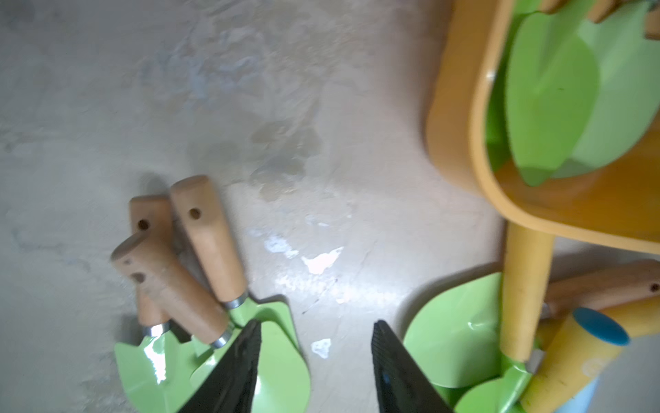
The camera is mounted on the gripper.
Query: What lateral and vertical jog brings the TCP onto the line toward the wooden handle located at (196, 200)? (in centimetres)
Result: 7.1 to the left, 3.1 up
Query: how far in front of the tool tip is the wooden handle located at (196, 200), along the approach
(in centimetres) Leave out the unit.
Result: 5.3
